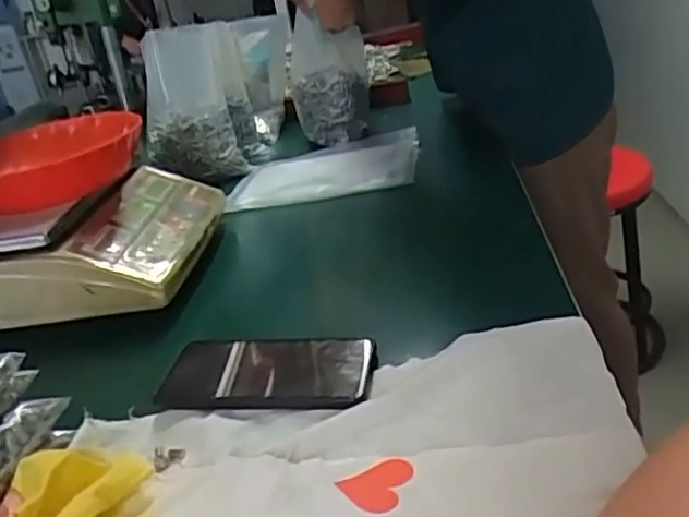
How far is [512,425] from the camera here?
0.43 meters

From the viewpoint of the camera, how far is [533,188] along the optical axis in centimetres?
92.3

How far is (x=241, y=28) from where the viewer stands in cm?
112.9

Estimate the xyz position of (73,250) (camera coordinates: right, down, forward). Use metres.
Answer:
(-0.255, -0.008, 0.643)

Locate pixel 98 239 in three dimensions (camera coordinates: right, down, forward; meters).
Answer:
(-0.253, -0.020, 0.703)

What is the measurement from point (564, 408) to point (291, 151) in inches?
32.91

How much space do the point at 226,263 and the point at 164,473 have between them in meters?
0.47

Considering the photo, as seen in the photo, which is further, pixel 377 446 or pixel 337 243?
pixel 337 243

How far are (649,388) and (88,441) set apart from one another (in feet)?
4.92

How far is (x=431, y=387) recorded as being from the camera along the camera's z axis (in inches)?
18.79

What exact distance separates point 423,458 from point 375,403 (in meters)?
0.06

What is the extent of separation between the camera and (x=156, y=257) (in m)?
0.69

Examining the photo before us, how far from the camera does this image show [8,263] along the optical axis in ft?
2.11

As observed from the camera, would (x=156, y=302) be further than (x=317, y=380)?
Yes

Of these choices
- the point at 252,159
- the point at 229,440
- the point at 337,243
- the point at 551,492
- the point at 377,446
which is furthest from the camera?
the point at 252,159

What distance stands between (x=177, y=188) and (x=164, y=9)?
3.770 ft

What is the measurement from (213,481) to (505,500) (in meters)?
0.18

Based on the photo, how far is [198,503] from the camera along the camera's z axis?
42.2cm

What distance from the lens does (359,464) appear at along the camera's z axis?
43.2 cm

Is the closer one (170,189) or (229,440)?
(229,440)

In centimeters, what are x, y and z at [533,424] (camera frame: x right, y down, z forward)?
(11.9, 10.5, 42.9)

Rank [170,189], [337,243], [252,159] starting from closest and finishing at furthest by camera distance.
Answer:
[170,189], [337,243], [252,159]

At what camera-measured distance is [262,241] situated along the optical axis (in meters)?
0.92
